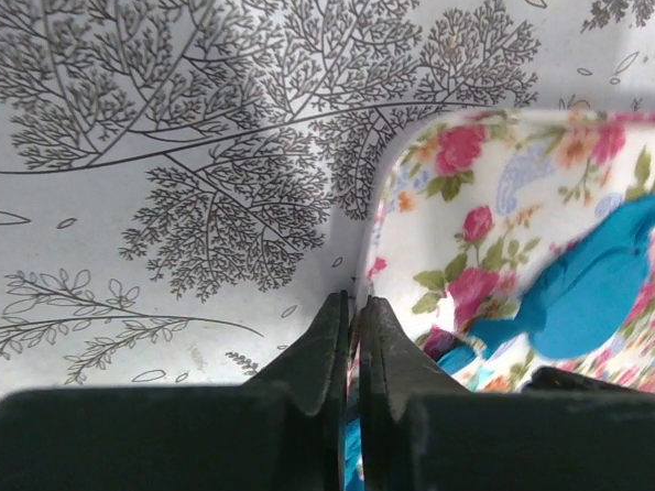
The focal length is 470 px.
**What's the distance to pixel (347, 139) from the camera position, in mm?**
122

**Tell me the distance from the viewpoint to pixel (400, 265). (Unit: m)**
0.150

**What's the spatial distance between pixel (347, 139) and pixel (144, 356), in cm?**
8.2

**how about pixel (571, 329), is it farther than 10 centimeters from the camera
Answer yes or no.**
Yes.

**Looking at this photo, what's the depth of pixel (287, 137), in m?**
0.116

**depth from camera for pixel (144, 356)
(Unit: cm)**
13.6

